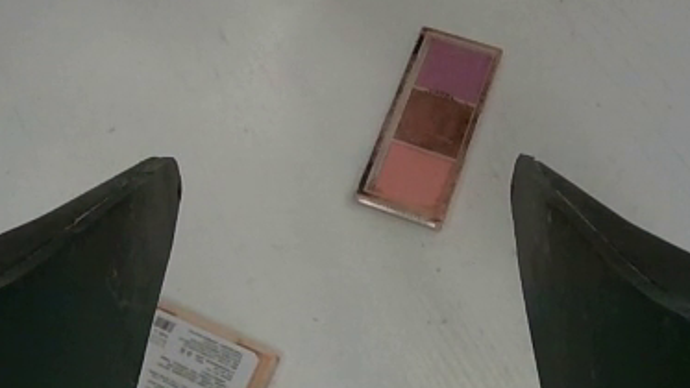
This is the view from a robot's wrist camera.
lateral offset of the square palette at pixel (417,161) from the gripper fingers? That's 1.1 in right.
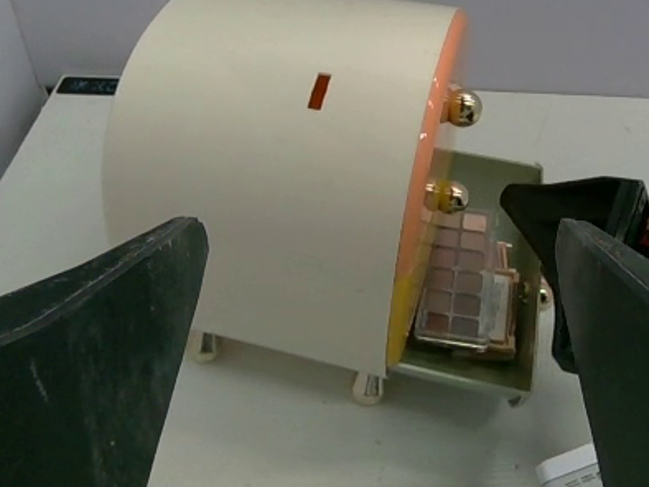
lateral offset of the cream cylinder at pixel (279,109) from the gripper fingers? That's 2.3 in left.
